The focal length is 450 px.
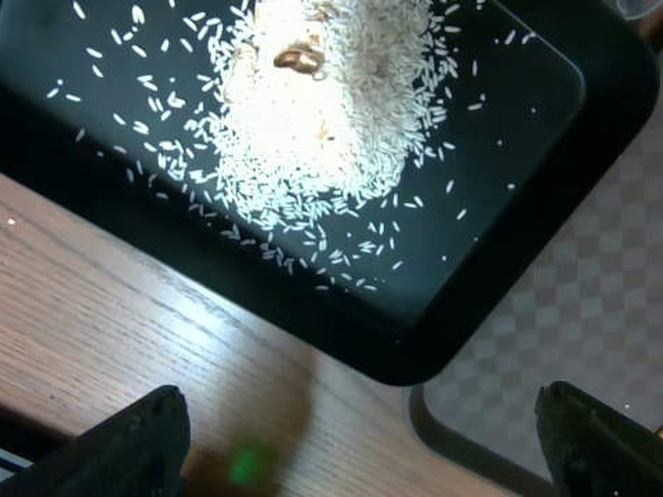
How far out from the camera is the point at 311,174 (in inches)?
8.85

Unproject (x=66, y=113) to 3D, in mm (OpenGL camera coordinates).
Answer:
(-126, 65, -222)

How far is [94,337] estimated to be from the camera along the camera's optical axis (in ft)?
0.867

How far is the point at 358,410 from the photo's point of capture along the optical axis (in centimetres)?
27.5

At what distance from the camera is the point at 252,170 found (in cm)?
22.6

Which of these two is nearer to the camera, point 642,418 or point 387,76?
point 387,76

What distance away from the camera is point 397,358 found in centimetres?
23.5

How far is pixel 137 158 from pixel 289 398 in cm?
16.0

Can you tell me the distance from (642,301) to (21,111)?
0.339m

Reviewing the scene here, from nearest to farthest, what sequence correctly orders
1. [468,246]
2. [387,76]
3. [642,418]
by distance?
[387,76]
[468,246]
[642,418]

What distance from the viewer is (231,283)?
0.724 ft

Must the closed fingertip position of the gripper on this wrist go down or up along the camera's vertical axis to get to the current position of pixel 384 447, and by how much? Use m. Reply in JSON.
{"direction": "down", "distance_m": 0.094}

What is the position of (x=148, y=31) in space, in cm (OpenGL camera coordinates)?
(-8.3, 9.9, -20.8)

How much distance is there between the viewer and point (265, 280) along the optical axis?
23.9 centimetres

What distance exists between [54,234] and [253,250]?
0.344ft

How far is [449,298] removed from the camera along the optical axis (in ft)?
0.785

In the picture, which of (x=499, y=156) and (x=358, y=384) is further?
(x=358, y=384)

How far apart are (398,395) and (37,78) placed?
0.825 feet

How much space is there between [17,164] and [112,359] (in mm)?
122

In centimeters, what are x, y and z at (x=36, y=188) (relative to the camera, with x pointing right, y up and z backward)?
(-12.4, 2.5, -19.7)

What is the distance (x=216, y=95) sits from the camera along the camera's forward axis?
0.215 metres

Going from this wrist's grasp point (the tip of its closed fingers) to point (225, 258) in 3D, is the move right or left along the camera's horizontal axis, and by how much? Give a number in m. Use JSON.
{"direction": "left", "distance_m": 0.059}

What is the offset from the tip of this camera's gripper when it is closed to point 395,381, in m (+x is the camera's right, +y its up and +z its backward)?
(0.026, -0.031, -0.123)

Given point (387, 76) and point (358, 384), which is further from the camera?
point (358, 384)

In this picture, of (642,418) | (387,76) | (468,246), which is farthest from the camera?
(642,418)

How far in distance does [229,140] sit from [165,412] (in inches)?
6.23

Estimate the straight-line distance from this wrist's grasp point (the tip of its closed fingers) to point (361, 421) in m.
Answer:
0.198
